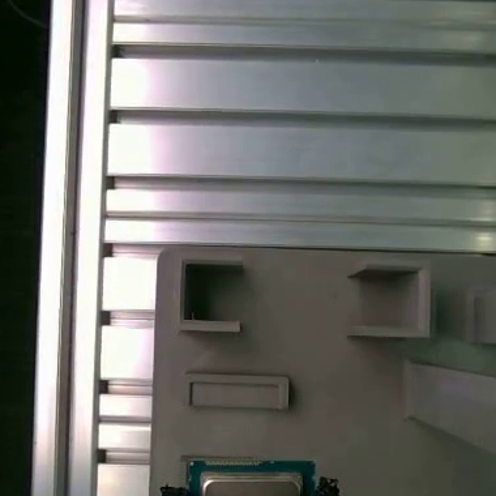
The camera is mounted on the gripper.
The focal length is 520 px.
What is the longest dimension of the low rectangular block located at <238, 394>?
approximately 5.4 cm

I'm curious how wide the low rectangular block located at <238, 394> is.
approximately 1.8 cm

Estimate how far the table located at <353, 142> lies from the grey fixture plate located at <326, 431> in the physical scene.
approximately 16.8 cm

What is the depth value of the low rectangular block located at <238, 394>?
approximately 28.2 cm

